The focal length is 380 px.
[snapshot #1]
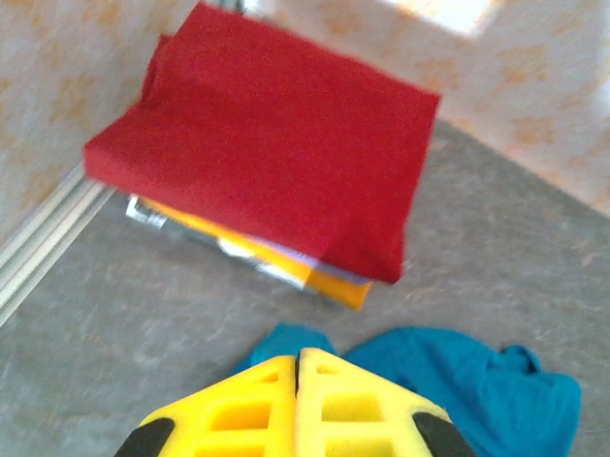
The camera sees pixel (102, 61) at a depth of 14.2 in.
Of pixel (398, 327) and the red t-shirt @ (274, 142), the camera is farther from pixel (398, 327).
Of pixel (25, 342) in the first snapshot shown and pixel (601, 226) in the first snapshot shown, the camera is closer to pixel (25, 342) in the first snapshot shown.
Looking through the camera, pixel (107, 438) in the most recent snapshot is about 11.5 in away.
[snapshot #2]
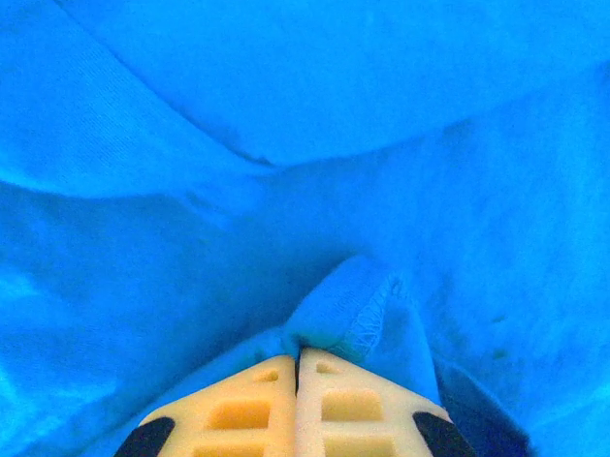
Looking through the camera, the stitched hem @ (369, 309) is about 3.7 in away.
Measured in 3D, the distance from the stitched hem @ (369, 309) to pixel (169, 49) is 3.1 in.
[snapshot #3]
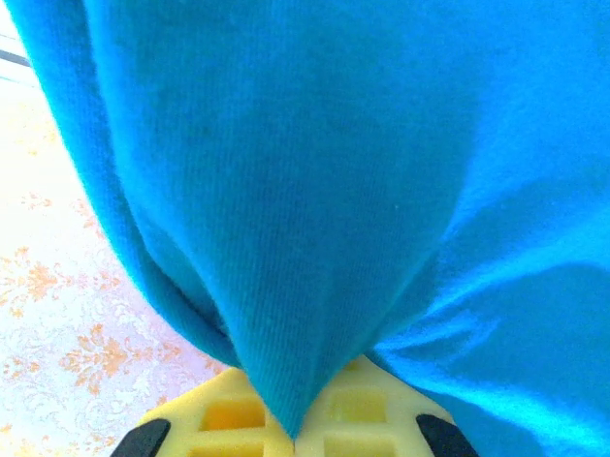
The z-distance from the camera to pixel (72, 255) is 13.5 in.
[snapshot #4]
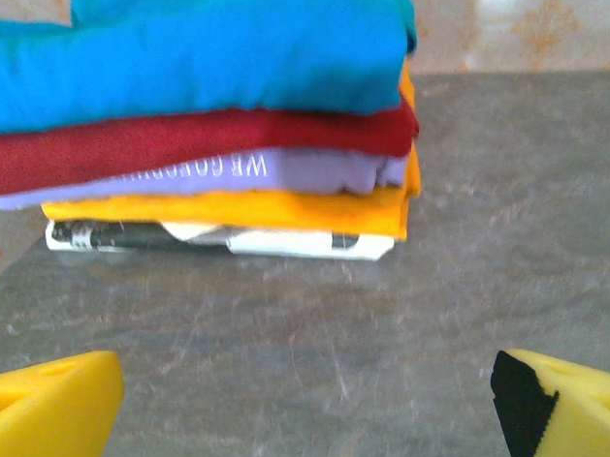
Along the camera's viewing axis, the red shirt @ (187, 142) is 7.1 in out.
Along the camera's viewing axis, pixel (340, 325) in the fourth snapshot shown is 7.5 in out.
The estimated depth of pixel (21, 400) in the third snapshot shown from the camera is 11.7 in.
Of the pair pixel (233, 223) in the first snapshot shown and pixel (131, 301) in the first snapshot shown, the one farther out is pixel (131, 301) in the first snapshot shown.
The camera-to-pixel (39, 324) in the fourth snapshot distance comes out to 8.4 in.
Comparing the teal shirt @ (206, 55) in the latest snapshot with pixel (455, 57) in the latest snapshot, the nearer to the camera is the teal shirt @ (206, 55) in the latest snapshot.
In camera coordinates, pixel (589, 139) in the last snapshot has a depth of 11.5 in.
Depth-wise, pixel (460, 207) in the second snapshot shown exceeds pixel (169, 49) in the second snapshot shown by 0.8 in.
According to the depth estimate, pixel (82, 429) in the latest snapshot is 3.2 in from the camera.
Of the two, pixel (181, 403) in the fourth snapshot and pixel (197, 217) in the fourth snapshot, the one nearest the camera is pixel (181, 403) in the fourth snapshot.
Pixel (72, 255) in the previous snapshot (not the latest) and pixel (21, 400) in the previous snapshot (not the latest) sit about 4.8 in from each other.
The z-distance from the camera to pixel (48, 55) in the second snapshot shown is 3.5 in.
